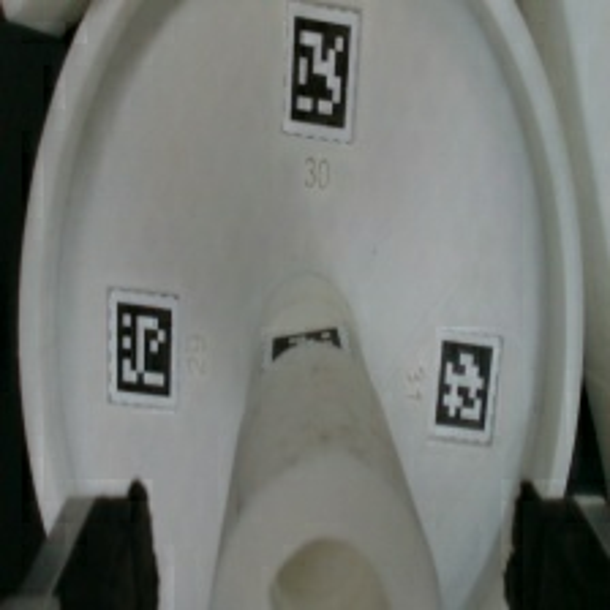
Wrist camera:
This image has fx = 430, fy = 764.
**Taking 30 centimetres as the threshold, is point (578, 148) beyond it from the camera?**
no

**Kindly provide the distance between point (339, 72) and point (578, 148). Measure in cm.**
roughly 8 centimetres

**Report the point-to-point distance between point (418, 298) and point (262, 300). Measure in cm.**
roughly 6 centimetres

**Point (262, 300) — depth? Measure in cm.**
roughly 17 centimetres

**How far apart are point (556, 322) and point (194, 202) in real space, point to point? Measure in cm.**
roughly 14 centimetres

